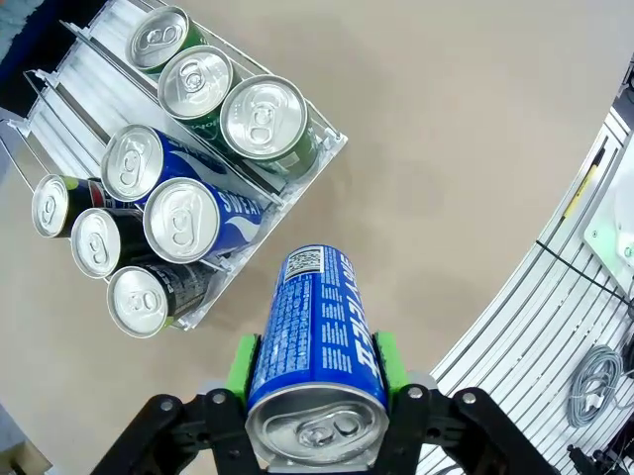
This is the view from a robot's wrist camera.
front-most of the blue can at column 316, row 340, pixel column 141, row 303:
The blue can at column 316, row 340
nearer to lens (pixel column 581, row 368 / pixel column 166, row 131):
Pixel column 166, row 131
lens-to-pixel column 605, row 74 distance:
0.306 m
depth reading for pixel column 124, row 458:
0.072 m
